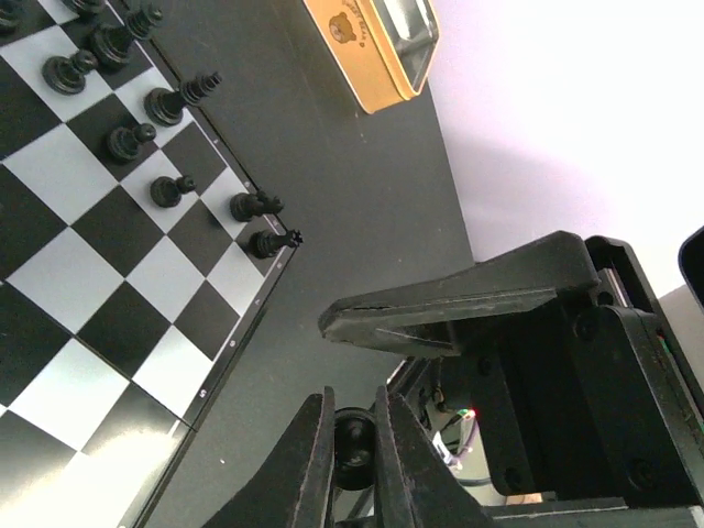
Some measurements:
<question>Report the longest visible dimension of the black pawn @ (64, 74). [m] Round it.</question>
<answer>About 0.02 m.</answer>
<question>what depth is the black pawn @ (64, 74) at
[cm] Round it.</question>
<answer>About 18 cm.</answer>
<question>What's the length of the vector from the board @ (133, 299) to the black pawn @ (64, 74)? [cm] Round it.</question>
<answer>About 10 cm.</answer>
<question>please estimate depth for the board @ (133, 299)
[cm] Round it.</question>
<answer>About 19 cm.</answer>
